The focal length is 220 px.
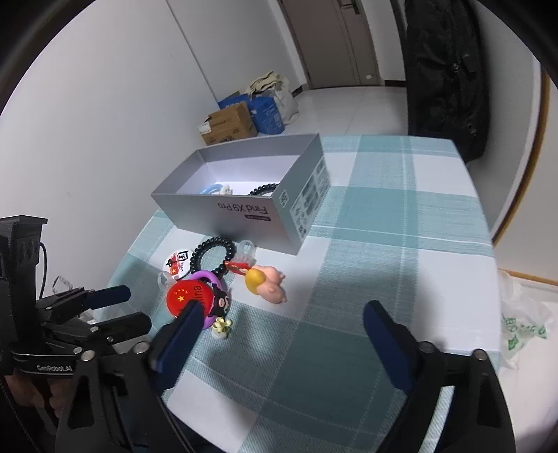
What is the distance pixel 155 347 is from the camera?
0.061 metres

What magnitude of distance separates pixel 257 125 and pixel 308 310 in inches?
51.32

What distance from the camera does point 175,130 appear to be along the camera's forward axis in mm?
949

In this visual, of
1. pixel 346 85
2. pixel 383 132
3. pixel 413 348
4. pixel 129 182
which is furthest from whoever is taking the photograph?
pixel 346 85

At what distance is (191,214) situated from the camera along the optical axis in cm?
20.6

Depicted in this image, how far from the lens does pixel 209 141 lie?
3.529 feet

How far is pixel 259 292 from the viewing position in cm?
15.0

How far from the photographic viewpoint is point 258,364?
5.11 inches

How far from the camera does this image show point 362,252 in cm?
16.1

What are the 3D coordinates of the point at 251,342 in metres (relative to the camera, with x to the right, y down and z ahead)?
(-0.024, 0.073, 0.142)

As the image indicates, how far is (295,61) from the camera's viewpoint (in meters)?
1.791

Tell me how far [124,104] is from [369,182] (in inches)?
44.21

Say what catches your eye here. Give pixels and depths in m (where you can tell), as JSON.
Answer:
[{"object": "box", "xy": [243, 212], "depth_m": 0.161}, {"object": "blue ring", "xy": [211, 188]}]

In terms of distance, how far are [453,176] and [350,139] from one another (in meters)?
0.159

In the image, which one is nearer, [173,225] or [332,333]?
[332,333]

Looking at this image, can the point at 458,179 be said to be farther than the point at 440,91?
No

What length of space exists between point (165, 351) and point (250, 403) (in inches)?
3.44

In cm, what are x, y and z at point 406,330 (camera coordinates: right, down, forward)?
(4.9, 3.6, 7.2)
